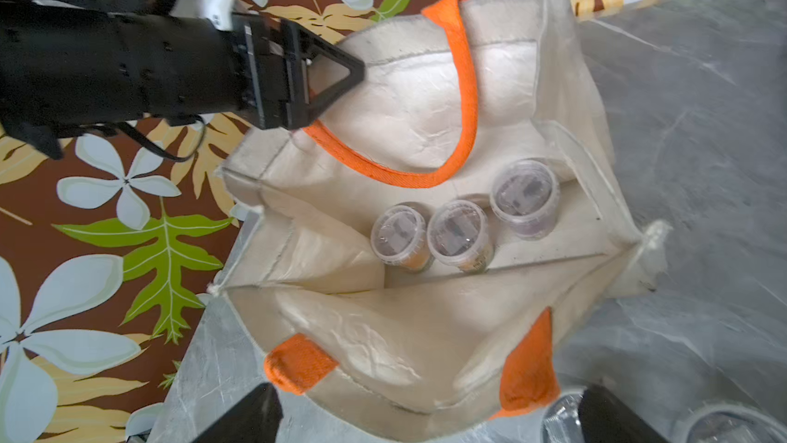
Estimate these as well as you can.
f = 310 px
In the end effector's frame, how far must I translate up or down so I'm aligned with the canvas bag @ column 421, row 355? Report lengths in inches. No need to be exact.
down: 4 in

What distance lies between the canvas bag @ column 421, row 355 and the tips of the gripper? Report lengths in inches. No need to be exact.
approx. 6 in

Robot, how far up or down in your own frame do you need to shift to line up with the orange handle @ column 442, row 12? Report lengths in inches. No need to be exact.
up: 4 in

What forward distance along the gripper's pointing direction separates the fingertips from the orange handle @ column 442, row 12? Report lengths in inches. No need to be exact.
approx. 7 in

